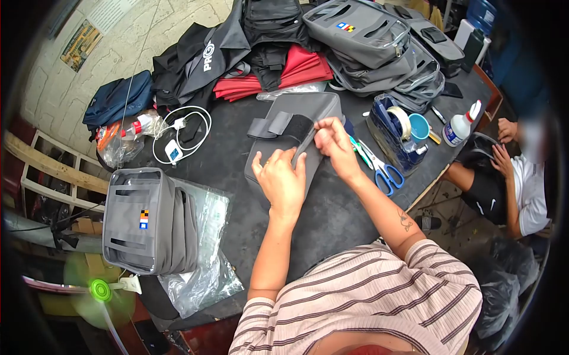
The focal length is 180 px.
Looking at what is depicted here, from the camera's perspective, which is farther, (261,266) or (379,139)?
(379,139)

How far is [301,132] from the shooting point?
1.054 ft

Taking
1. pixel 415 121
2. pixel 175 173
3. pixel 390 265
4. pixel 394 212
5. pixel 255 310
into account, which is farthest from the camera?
pixel 175 173

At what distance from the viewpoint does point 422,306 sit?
12.0 centimetres

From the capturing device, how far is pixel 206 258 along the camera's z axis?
477 millimetres

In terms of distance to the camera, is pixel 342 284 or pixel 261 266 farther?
pixel 261 266

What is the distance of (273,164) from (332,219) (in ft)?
0.832

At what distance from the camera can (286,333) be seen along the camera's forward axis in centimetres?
17.3

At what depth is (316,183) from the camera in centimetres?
48.8

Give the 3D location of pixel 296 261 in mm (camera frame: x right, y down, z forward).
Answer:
(41, 224, 446)

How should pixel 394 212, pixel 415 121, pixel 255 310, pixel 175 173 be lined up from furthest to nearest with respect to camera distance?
pixel 175 173 → pixel 415 121 → pixel 394 212 → pixel 255 310

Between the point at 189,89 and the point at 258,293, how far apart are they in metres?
0.666

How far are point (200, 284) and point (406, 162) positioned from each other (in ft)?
2.238

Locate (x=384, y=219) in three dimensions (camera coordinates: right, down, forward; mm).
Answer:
(201, 84, 307)

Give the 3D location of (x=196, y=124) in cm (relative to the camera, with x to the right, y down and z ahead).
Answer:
(-33.7, -20.8, 65.0)

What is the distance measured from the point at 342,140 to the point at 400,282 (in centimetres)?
24.1

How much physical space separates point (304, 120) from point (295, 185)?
0.399 feet

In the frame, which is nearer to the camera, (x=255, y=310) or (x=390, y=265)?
(x=390, y=265)

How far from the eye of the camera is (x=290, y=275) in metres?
0.436

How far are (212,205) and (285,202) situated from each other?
0.324 metres

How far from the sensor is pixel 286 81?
0.537 metres

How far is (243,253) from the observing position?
47.4 centimetres

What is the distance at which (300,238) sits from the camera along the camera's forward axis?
459 mm
